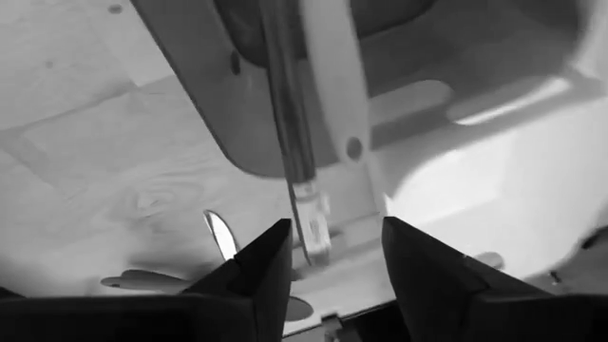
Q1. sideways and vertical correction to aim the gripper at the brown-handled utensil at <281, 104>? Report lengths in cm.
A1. About 1.9 centimetres left and 4.1 centimetres up.

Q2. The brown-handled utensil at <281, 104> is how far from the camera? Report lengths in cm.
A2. The depth is 10.7 centimetres.

